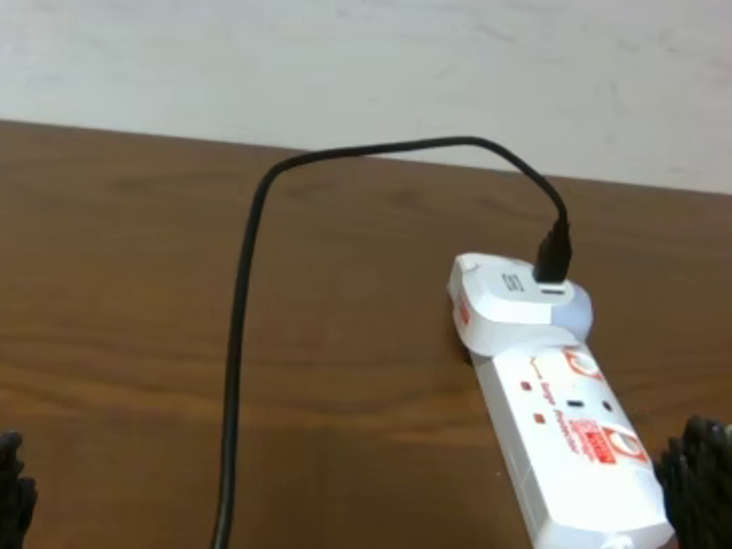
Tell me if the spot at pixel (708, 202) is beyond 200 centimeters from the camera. No
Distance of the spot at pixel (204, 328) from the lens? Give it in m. The spot at pixel (204, 328) sits about 0.372 meters away.
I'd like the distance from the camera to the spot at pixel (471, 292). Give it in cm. 35.5 centimeters, roughly.
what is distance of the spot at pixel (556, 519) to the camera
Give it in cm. It's about 27.1 centimeters away.
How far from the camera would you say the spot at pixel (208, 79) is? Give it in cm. Roughly 57.3 centimeters from the viewpoint.
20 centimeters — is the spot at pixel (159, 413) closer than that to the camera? No
